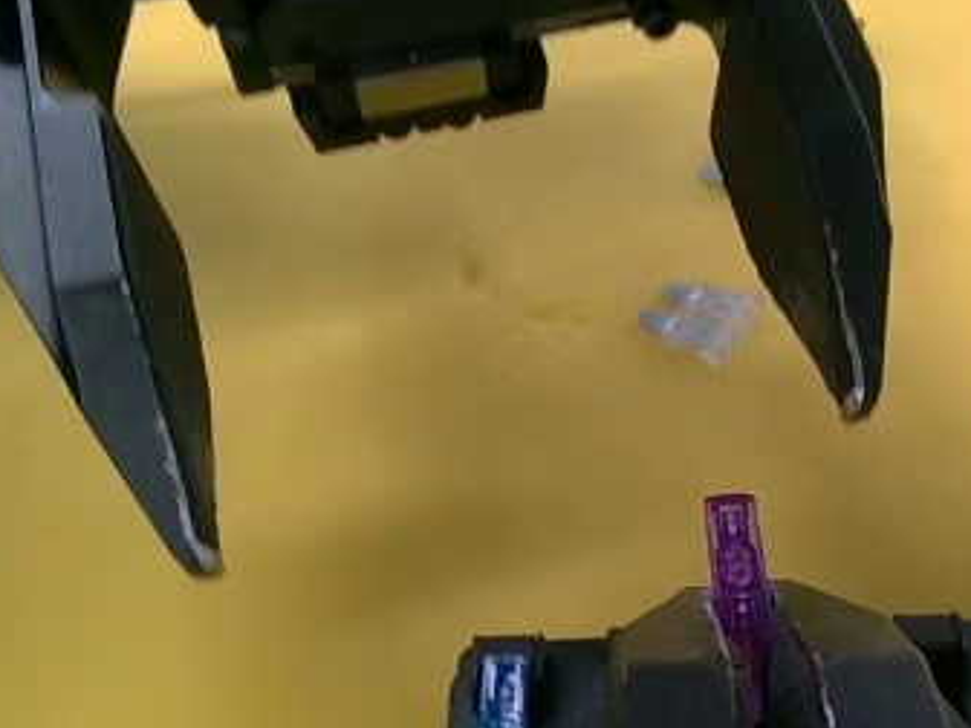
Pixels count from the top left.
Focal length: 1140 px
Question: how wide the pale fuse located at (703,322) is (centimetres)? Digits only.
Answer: 1.6

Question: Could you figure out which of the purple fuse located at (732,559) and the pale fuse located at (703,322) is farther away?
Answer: pale fuse

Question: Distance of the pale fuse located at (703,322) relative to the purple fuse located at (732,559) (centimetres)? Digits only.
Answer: 9.6

